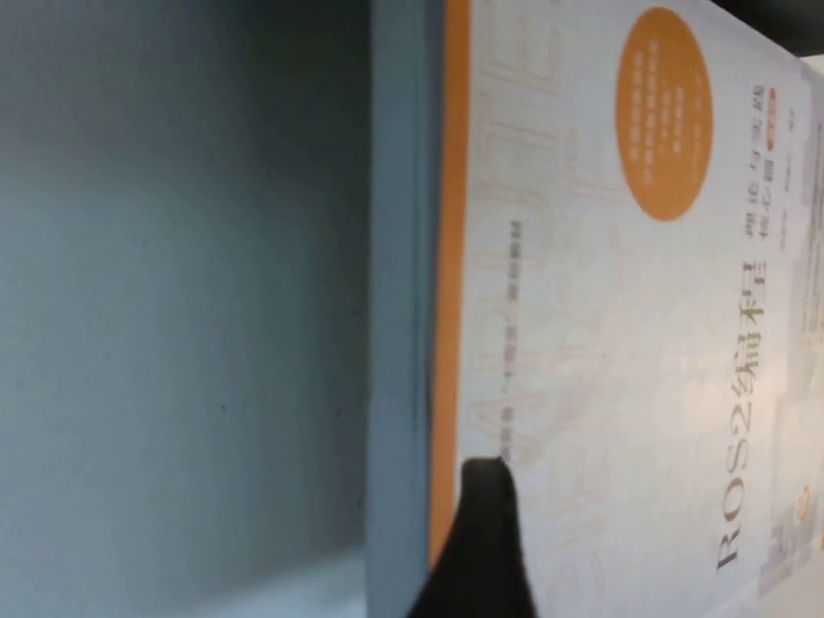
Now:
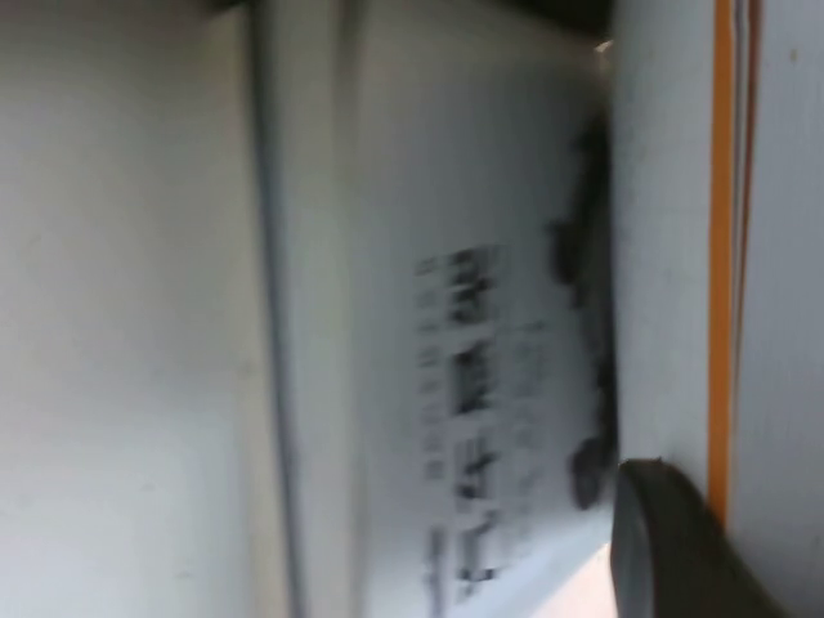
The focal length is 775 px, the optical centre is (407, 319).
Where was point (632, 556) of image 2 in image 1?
on the gripper
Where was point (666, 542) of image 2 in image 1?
on the gripper
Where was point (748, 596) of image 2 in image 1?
on the gripper
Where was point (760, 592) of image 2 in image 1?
on the gripper
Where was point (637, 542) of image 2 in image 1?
on the gripper
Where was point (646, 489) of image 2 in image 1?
on the gripper
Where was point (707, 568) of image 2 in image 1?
on the gripper
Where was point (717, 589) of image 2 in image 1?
on the gripper
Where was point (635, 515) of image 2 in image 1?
on the gripper
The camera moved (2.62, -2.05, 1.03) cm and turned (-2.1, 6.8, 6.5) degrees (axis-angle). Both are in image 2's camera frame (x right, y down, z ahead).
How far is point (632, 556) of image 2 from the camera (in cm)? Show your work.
Match in image 1: it moves with the camera, so can't triangulate
Depth by eye ≈ 10.1 cm
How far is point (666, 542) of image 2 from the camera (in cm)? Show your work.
Match in image 1: it moves with the camera, so can't triangulate
Depth by eye ≈ 8.6 cm
